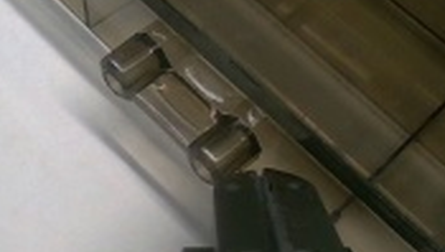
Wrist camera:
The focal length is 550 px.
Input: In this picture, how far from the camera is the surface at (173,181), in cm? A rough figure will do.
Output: About 12 cm.
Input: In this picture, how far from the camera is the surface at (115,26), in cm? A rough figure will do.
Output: About 14 cm.
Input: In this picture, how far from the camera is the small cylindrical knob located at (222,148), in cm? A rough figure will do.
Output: About 10 cm.
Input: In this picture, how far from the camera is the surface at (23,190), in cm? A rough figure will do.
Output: About 12 cm.
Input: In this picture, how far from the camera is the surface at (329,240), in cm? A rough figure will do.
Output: About 8 cm.
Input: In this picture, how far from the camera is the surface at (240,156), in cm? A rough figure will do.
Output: About 10 cm.
